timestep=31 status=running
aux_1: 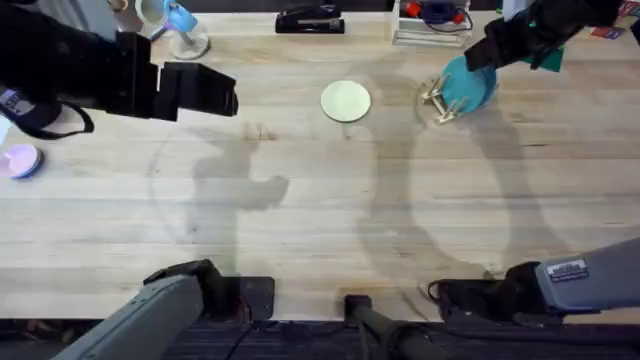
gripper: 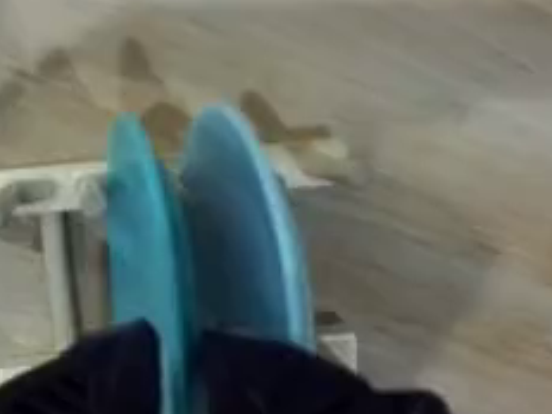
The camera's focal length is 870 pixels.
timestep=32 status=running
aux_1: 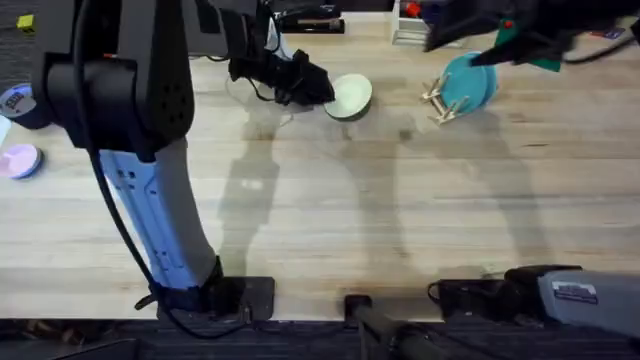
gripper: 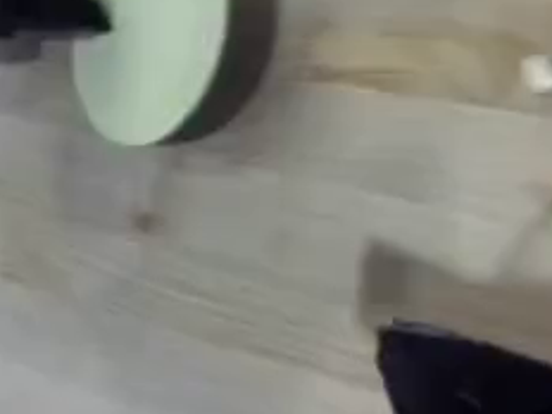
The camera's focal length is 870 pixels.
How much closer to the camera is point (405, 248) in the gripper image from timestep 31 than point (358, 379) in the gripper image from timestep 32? 88 millimetres
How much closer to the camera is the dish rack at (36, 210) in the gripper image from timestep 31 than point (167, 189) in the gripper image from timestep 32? 167 millimetres
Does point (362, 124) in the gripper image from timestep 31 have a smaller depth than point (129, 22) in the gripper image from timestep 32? yep
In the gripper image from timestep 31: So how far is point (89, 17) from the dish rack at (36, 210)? approximately 68 millimetres
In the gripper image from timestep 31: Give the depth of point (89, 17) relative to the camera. approximately 294 millimetres
